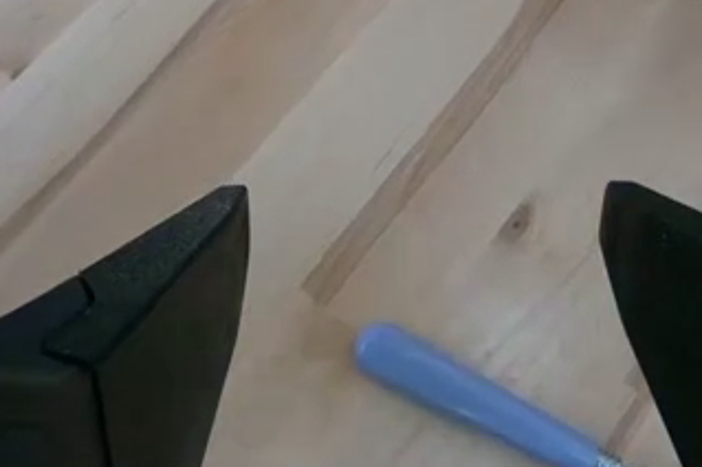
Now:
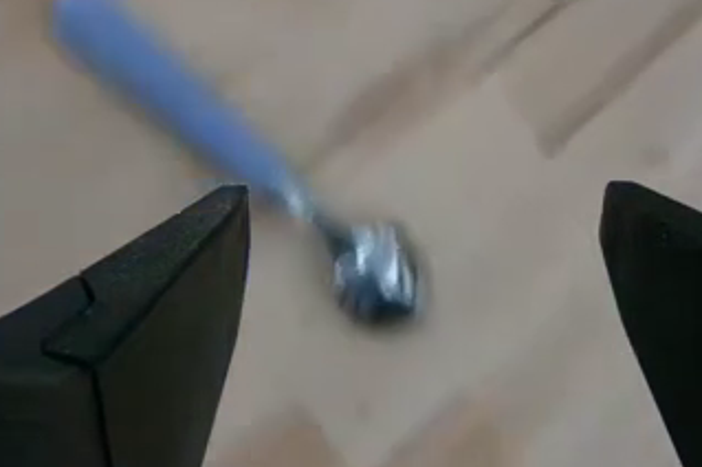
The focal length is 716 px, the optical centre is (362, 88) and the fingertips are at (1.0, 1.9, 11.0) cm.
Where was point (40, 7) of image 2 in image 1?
[345, 355]
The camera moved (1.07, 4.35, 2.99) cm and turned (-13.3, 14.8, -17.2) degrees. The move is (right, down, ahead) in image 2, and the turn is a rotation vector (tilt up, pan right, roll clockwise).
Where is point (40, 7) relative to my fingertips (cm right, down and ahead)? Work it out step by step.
In image 1: (345, 355)
Lens distortion: small
Without the rotation = (345, 355) rotated by (13.3, -14.8, 17.2) degrees = (108, 144)
Disparity in y = 144 - 7 = 137 px
Pixels from centre = 144 - 88 = 56 px
Depth = (focal length × move down - pixels from centre × move ahead) / disparity = (716 × 4.35 - 56 × 2.99) / 137 = (3114.6 - 167.44) / 137 = 2947.16 / 137 = 21.5 cm
Right of the camera = (x - centre x) × depth / focal length = (40 - 362) × 21.5 / 716 = -9.7 cm
Down from the camera = (y - centre y) × depth / focal length = (7 - 88) × 21.5 / 716 = -2.4 cm
Offset = (right, down, depth) - fingertips = (-9.7, -2.4, 21.5) - (1.0, 1.9, 11.0) = (-10.7, -4.3, 10.5) cm
Is that point where the fingertips would close? no
